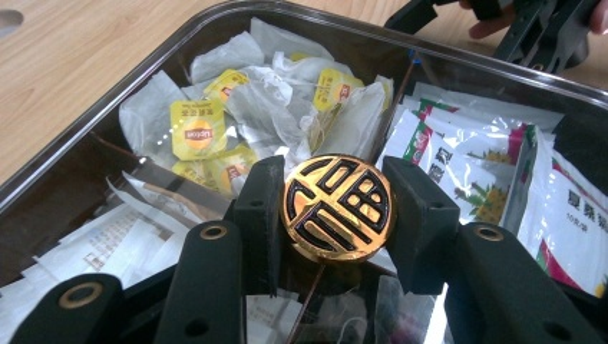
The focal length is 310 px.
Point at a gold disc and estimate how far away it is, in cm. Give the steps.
Pixel: (336, 211)
Opposite edges: (283, 207), (392, 207)
Apparent size = 392 - 283 = 109 px
True size ≈ 2.9 cm
Distance from the camera = focal length · true size / apparent size = 310 · 2.9 / 109 = 8.2 cm
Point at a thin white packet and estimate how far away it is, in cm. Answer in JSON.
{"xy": [240, 53], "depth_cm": 19.6}
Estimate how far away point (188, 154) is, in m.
0.163
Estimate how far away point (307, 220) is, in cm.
8.3
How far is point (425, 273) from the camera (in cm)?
7.7
